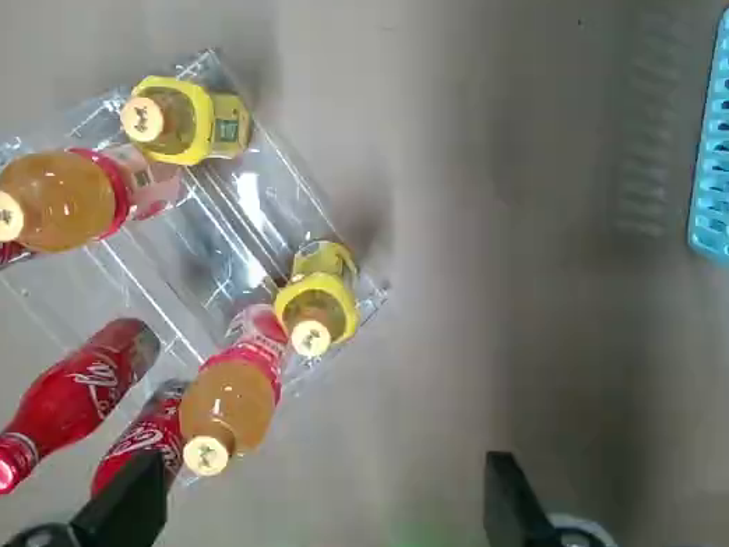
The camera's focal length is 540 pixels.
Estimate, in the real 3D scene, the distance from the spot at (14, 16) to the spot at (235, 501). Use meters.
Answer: 0.596
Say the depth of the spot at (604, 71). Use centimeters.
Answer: 55.5
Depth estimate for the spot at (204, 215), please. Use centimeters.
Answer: 58.8
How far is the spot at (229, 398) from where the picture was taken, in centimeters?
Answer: 37.4
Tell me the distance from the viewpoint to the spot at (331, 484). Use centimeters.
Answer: 67.2
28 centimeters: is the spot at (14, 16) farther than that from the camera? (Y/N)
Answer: Y
